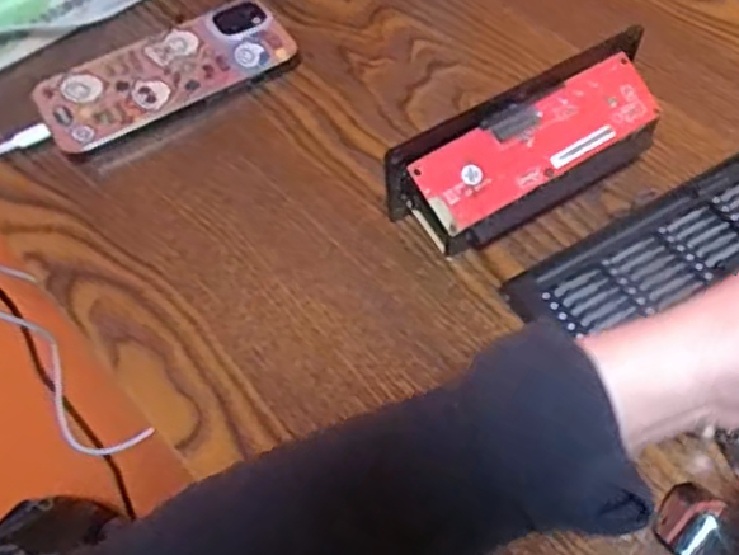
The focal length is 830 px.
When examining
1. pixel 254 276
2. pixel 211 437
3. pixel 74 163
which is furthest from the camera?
pixel 74 163

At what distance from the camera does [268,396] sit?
15.63 inches

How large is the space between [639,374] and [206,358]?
9.03 inches

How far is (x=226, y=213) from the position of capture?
0.461 metres

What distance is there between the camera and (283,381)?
399mm

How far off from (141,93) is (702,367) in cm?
37.1

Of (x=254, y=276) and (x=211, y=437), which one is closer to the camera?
(x=211, y=437)

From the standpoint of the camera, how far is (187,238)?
0.455 metres

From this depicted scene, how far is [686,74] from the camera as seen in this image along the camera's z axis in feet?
1.488

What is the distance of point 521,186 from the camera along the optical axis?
0.395m

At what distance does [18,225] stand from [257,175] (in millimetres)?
129

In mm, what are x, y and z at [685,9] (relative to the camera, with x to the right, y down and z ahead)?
(197, -169, 494)

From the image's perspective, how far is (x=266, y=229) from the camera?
45.1cm

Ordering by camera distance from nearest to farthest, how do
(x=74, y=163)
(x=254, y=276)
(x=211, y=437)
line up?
(x=211, y=437) < (x=254, y=276) < (x=74, y=163)

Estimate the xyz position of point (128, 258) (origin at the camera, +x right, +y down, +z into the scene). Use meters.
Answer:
(-0.114, -0.009, 0.450)

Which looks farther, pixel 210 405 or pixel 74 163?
pixel 74 163

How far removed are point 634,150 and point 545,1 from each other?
15.6 cm

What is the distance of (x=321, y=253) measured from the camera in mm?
437

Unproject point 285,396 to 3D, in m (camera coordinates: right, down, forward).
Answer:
(-0.035, 0.055, 0.396)

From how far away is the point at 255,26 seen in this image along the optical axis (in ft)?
1.726

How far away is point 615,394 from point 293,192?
25.6 centimetres

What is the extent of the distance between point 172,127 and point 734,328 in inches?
14.19
